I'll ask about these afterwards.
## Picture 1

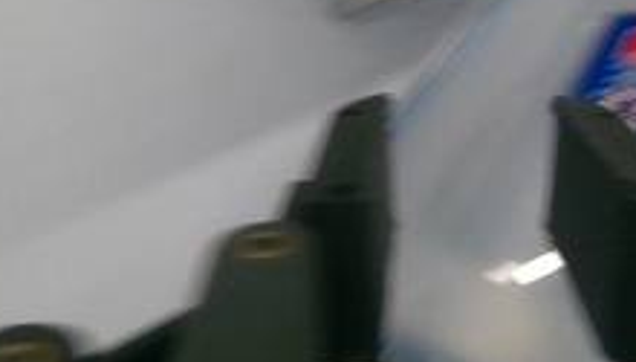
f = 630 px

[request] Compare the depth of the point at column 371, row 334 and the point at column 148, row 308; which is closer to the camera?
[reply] Depth-wise, of the point at column 371, row 334 and the point at column 148, row 308, the nearer is the point at column 371, row 334.
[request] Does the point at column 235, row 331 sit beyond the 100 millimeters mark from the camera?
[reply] no
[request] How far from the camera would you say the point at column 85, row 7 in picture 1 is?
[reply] The camera sees the point at column 85, row 7 in picture 1 at a depth of 311 millimeters.
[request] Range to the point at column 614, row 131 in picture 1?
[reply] The range from the camera to the point at column 614, row 131 in picture 1 is 91 millimeters.
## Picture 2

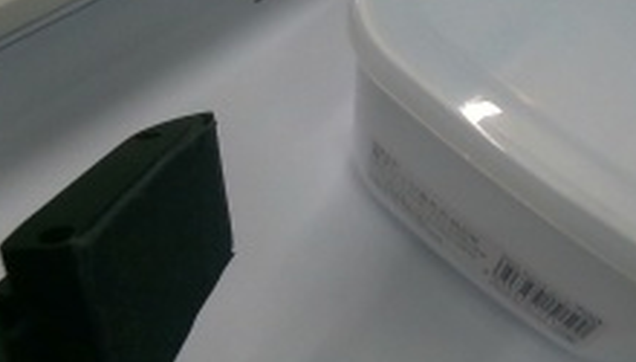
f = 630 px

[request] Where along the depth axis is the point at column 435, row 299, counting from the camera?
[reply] From the viewpoint of this photo, the point at column 435, row 299 is 164 millimeters away.
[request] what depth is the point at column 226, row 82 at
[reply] The depth at the point at column 226, row 82 is 203 millimeters.
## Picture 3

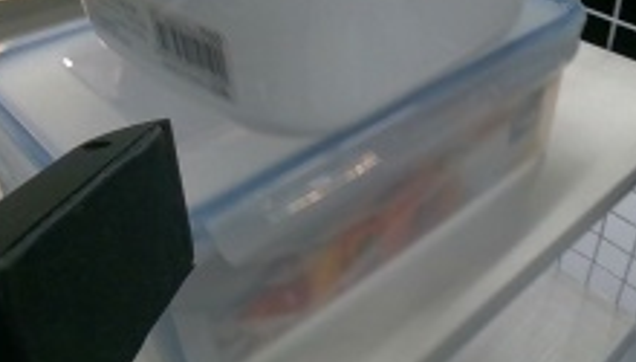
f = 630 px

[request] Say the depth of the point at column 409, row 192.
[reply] Measured from the camera, the point at column 409, row 192 is 207 millimeters away.
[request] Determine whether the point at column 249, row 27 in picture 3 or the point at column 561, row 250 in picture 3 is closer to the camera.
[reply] Of the point at column 249, row 27 in picture 3 and the point at column 561, row 250 in picture 3, the one in front from the camera's view is the point at column 249, row 27 in picture 3.
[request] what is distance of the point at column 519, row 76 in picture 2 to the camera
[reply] The distance between the lens and the point at column 519, row 76 in picture 2 is 115 millimeters.
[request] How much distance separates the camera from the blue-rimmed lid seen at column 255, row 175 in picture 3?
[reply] The depth at the blue-rimmed lid seen at column 255, row 175 in picture 3 is 164 millimeters.
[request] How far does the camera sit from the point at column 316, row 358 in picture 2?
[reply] The point at column 316, row 358 in picture 2 lies at roughly 156 millimeters from the camera.
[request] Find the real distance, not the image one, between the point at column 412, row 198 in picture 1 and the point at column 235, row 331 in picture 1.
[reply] A straight line from the point at column 412, row 198 in picture 1 to the point at column 235, row 331 in picture 1 would be 155 millimeters long.
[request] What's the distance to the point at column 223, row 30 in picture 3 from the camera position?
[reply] Along the camera's viewing axis, the point at column 223, row 30 in picture 3 is 151 millimeters out.
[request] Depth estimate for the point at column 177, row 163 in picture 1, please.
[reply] The point at column 177, row 163 in picture 1 is at a depth of 250 millimeters.
